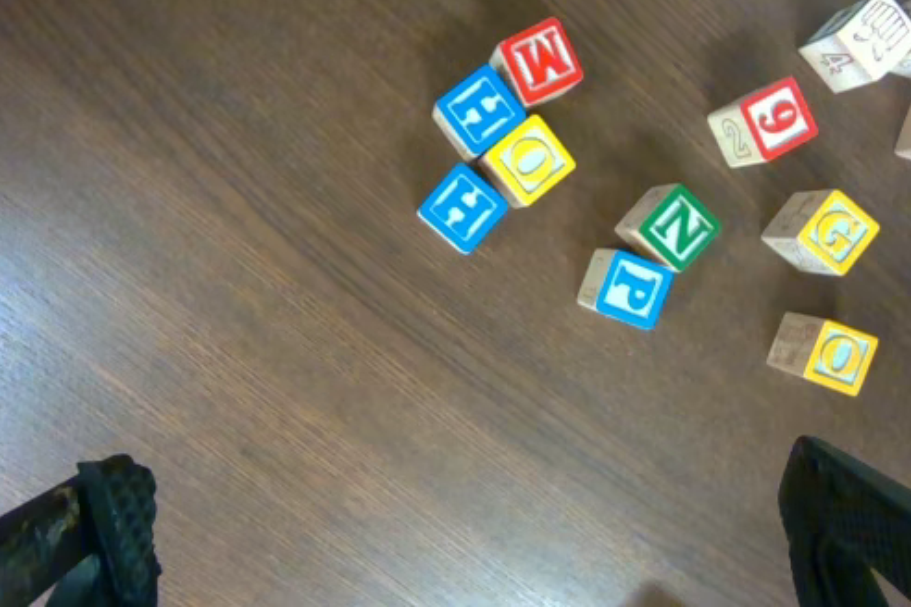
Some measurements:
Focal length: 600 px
Query: Would you mind estimating how wide the blue-topped block at pixel (x=478, y=113) is? Roughly is fine.
Result: 3 centimetres
Query: So how far away from us is the blue-topped block at pixel (x=478, y=113) in this picture? Roughly is fine.
Result: 27 centimetres
Query: Determine whether the blue block at pixel (x=461, y=210) is narrower than 5 centimetres. Yes or no?
Result: yes
Query: Distance from the blue block at pixel (x=461, y=210) to the blue-topped block at pixel (x=478, y=113)? Roughly is fine.
Result: 4 centimetres
